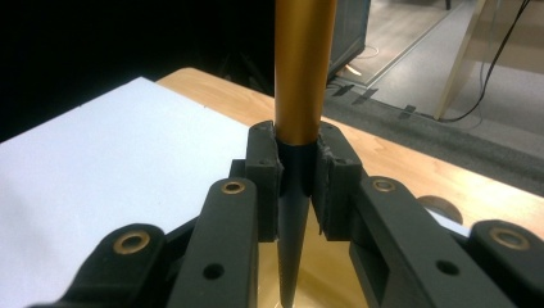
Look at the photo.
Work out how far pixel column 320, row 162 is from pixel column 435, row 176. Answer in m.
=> approx. 0.305m
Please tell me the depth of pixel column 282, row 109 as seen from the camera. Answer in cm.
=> approx. 8.8cm
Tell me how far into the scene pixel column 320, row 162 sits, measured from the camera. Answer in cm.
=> approx. 9.0cm
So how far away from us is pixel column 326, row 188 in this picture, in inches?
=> approx. 3.3in
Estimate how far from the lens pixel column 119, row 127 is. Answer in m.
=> approx. 0.432m
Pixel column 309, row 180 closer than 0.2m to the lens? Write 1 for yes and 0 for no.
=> 1
